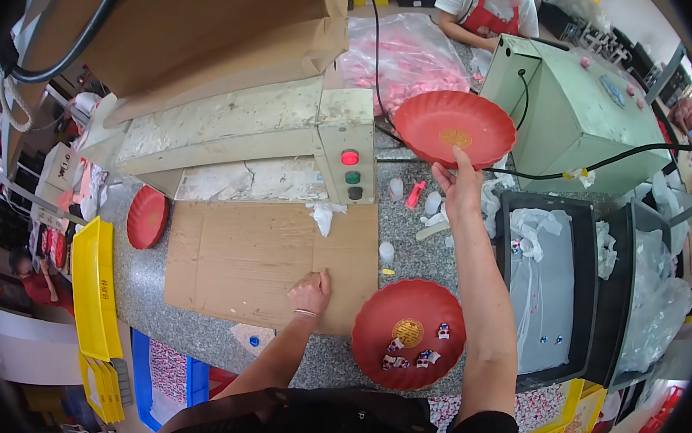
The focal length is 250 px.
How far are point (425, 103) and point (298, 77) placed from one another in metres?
0.295

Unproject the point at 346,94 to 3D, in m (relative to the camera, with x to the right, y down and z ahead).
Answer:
(0.001, -0.190, 0.358)

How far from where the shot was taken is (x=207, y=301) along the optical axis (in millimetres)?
601

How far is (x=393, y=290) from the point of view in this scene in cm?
51.0

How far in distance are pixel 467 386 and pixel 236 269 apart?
0.583 meters

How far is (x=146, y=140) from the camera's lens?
0.424m

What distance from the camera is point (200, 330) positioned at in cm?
58.3

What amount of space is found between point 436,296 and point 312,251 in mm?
307

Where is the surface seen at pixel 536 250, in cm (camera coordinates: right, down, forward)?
(45.8, 8.4, 47.2)

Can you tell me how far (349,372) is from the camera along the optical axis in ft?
1.656

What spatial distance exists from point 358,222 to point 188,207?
0.540 metres

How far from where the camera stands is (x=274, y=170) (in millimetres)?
653

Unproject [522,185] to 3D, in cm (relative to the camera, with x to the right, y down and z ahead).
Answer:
(48.2, -8.2, 55.8)

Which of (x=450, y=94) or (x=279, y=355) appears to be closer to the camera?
(x=279, y=355)

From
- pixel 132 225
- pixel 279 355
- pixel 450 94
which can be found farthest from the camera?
pixel 132 225

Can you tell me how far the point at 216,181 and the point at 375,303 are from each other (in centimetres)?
56.2

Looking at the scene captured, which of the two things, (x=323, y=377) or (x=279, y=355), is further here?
(x=323, y=377)

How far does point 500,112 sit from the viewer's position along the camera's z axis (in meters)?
0.421

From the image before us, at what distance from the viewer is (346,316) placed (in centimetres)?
53.4

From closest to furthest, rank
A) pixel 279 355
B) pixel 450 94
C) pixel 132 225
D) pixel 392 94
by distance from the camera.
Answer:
pixel 279 355
pixel 450 94
pixel 392 94
pixel 132 225

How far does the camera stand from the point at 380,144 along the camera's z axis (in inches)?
25.99

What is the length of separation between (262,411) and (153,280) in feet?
2.349
